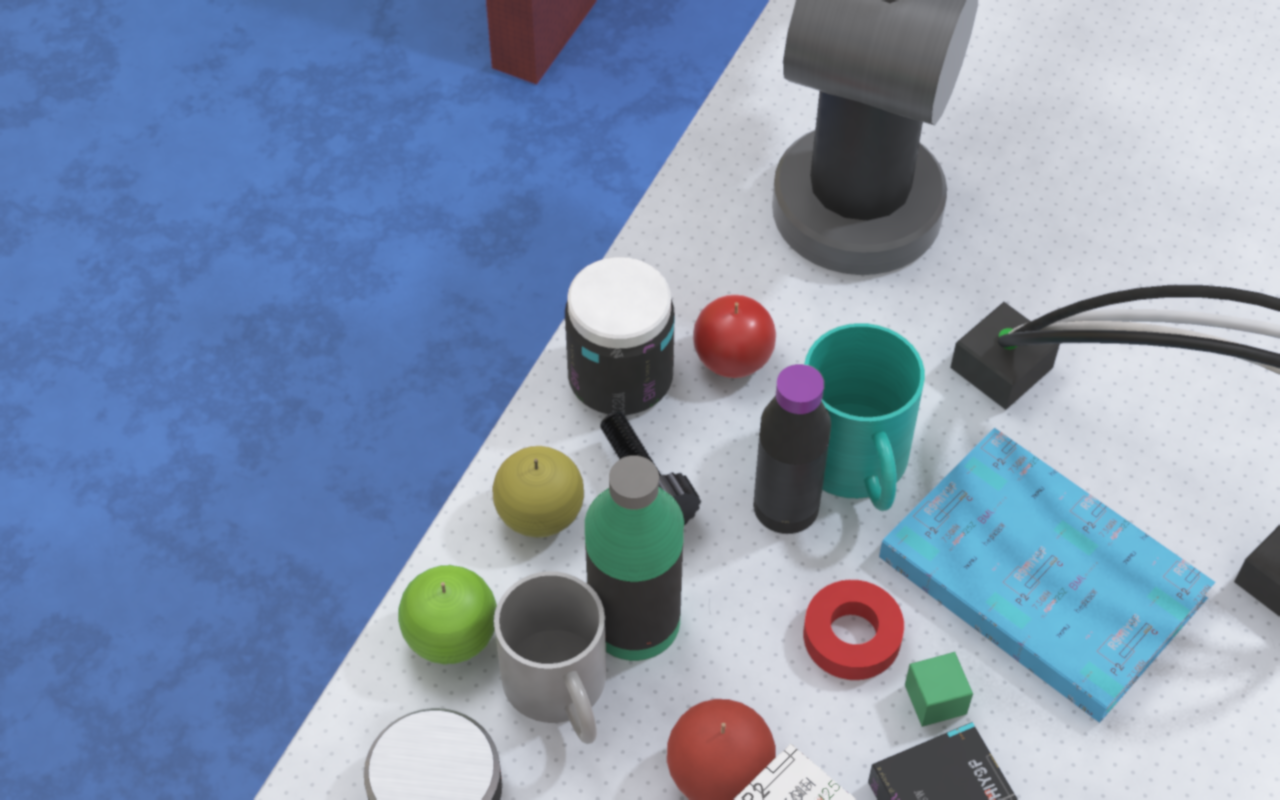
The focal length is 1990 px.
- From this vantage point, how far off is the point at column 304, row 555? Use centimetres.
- Approx. 214cm
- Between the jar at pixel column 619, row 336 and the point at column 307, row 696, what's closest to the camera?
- The jar at pixel column 619, row 336
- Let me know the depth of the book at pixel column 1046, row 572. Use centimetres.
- Approx. 133cm
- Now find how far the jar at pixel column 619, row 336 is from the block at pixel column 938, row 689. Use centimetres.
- Approx. 32cm
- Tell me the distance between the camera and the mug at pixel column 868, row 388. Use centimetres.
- Approx. 141cm
